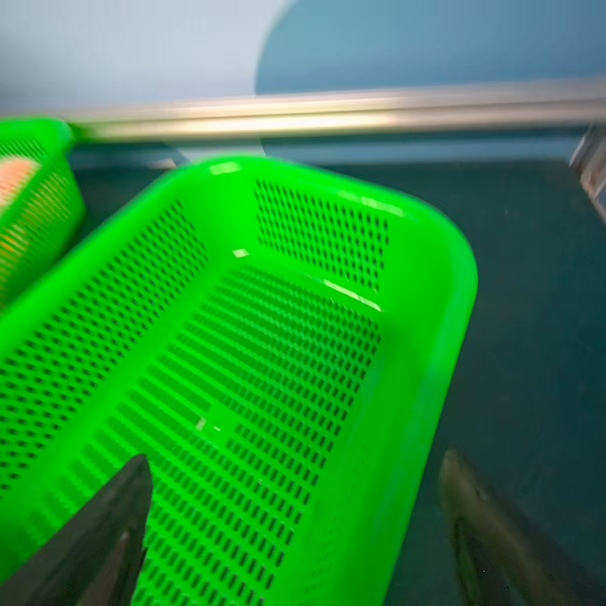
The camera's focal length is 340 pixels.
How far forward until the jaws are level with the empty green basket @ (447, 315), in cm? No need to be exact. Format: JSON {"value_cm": 12}
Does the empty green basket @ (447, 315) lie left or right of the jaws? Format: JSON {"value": "right"}
